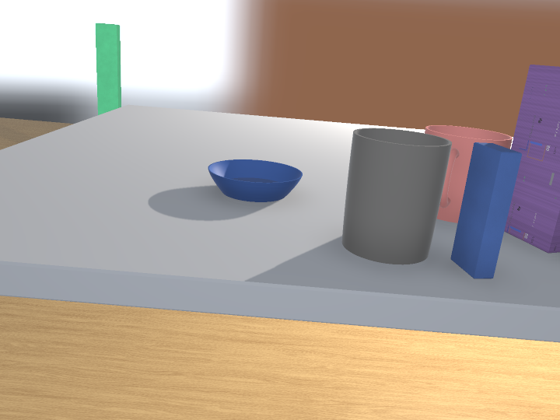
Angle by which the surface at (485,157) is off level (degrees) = 90
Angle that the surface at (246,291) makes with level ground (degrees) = 90
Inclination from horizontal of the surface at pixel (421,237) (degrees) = 88
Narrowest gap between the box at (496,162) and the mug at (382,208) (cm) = 1.7
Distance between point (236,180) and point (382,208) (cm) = 19.1
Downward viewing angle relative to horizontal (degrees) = 18
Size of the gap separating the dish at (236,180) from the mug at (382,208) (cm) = 10.0
